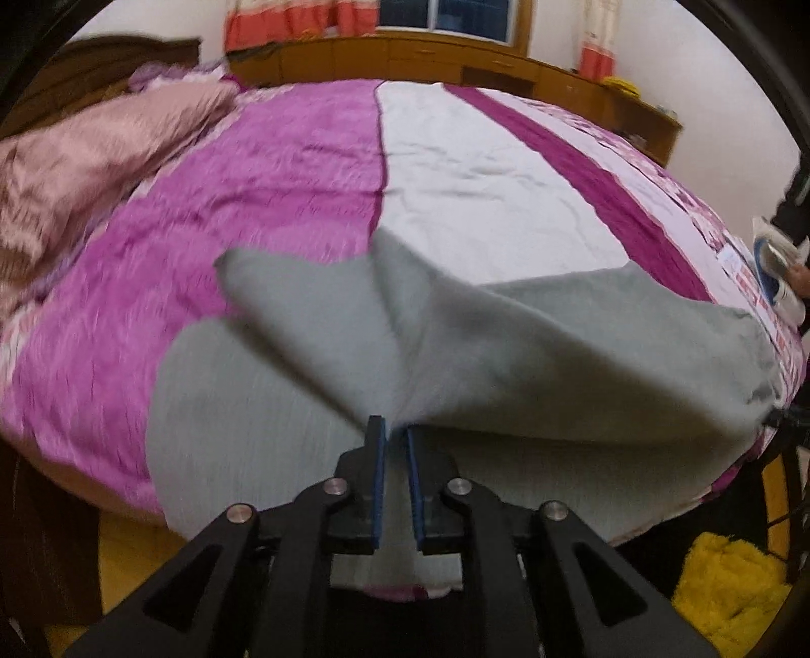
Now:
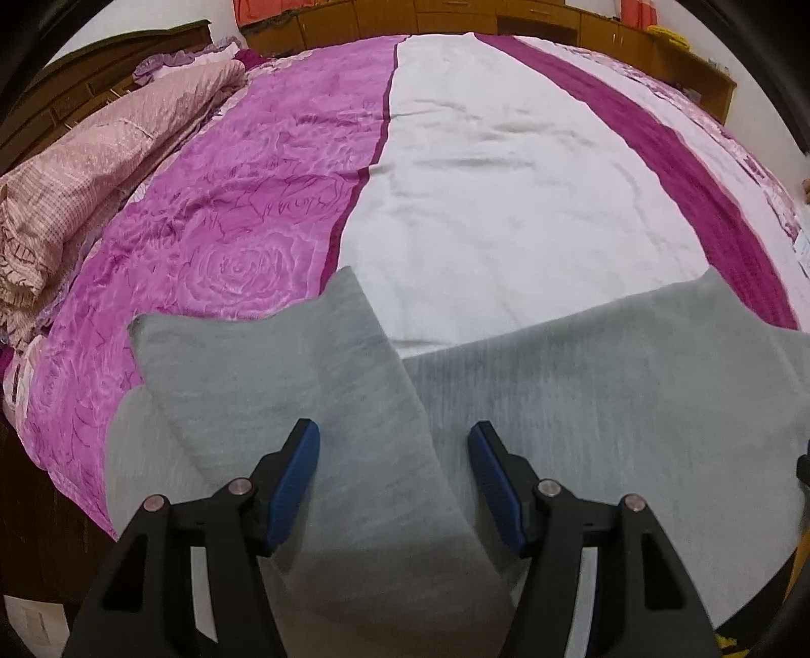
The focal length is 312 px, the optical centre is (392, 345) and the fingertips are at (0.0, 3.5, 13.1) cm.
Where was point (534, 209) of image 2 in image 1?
[506, 226]
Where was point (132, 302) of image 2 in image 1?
[169, 269]
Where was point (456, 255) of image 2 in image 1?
[460, 249]
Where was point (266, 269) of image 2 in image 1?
[316, 248]
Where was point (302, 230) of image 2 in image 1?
[340, 225]
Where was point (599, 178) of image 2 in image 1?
[549, 209]
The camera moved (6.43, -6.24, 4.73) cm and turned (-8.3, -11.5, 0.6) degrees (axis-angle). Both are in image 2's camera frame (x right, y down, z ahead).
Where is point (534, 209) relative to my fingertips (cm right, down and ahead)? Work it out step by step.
Match in image 1: (506, 226)
Lens distortion: significant, but it mostly cancels in the depth
With the camera's turn undone = (506, 226) rotated by (8.3, 11.5, -0.6) degrees = (594, 152)
Parallax in x = 594 - 534 = 60 px
Pixels from centre = 594 - 392 = 202 px
Depth = (focal length * move right - pixels from centre * move ahead) / parallax = (312 * 6.43 - 202 * 4.73) / 60 = (2006.16 - 955.46) / 60 = 1050.7 / 60 = 17.5 cm
Right of the camera ~ 9.4 cm
Down from the camera ~ -8.9 cm
Offset = (right, down, depth) - fingertips = (9.4, -8.9, 17.5) - (0.0, 3.5, 13.1) = (9.4, -12.4, 4.4) cm
Between the fingers? no
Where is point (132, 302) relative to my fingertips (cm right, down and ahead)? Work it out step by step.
Match in image 1: (169, 269)
Lens distortion: too large to triangulate
Estimated depth ~ 19.1 cm
Right of the camera ~ -21.7 cm
Down from the camera ~ -3.5 cm
Offset = (right, down, depth) - fingertips = (-21.7, -3.5, 19.1) - (0.0, 3.5, 13.1) = (-21.7, -7.0, 6.0) cm
Between the fingers? no
